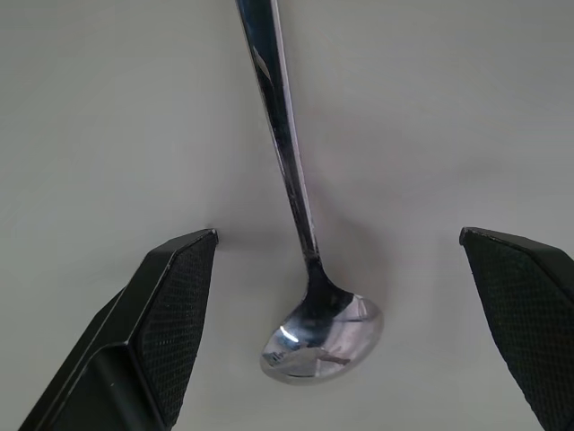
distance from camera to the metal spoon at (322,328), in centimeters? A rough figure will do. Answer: Close to 12 cm.
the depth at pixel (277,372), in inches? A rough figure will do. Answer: I'd say 5 in.
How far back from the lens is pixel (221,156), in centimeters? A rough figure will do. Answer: I'd estimate 10 cm.
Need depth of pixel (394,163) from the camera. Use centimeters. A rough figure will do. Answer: About 11 cm.
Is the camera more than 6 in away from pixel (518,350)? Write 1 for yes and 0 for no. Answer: 0
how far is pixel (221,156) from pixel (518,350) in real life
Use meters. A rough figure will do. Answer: Roughly 0.08 m in a straight line.
